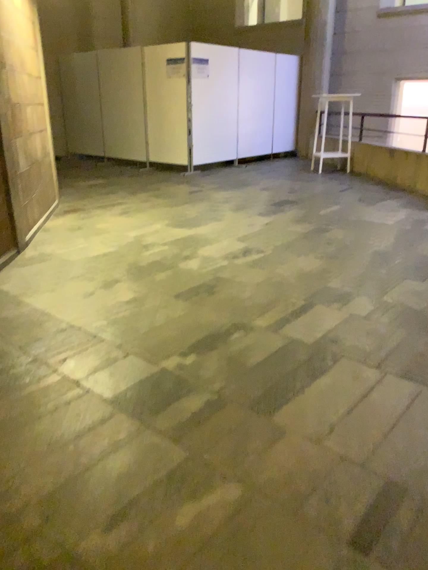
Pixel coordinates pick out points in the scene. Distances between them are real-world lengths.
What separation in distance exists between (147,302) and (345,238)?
1994 mm

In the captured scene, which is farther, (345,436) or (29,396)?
(29,396)

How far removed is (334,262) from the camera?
334cm

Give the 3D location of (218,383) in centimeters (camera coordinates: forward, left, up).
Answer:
(191, -2, -42)

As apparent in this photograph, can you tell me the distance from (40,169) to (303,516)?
394cm

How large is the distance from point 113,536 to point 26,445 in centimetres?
50

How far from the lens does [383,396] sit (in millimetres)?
1823

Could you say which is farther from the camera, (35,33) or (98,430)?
(35,33)

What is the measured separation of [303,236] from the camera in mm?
3963

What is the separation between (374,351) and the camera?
84.8 inches

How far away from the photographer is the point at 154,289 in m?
2.83

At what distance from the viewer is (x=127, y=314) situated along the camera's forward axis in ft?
8.25

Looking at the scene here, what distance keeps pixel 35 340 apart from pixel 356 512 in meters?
1.59

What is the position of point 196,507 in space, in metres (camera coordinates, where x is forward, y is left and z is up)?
(1.32, 0.05, -0.64)

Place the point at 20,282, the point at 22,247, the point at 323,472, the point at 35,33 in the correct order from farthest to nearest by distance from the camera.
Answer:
the point at 35,33
the point at 22,247
the point at 20,282
the point at 323,472

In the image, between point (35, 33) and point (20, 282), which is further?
point (35, 33)

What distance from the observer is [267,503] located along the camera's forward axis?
4.39ft

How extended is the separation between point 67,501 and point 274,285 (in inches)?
73.5

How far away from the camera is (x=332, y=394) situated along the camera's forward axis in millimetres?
1841

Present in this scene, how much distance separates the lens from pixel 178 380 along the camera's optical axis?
75.9 inches

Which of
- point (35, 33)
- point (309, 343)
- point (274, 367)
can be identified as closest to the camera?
point (274, 367)

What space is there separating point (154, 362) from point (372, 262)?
1.94 meters

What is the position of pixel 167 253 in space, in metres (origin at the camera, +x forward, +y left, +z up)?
(3.48, 0.34, 0.18)
